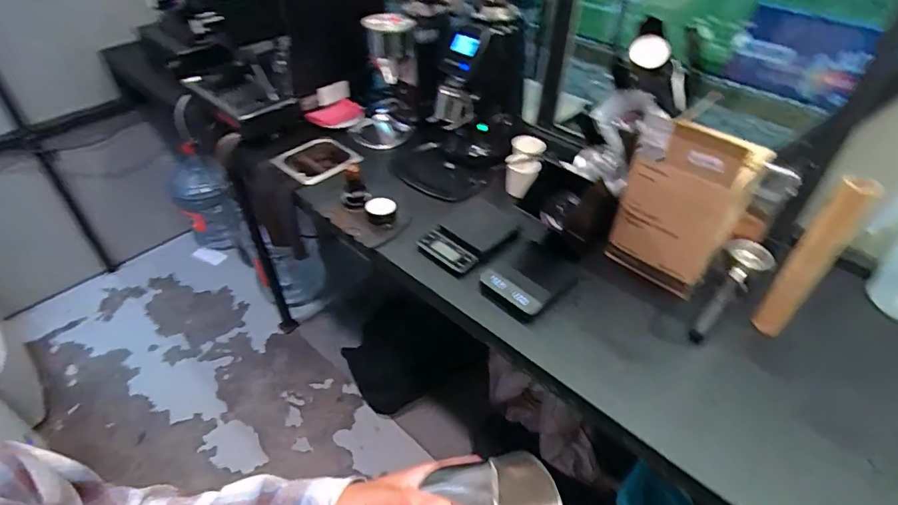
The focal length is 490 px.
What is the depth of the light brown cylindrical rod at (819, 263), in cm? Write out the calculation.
Edge pixels: (868, 178), (759, 331)
Physical size ≈ 29.9 cm
Apparent size = sqrt((868 - 759)^2 + (331 - 178)^2) = 188 px
Distance from the camera = focal length * physical size / apparent size = 490 * 29.9 / 188 = 77.9 cm
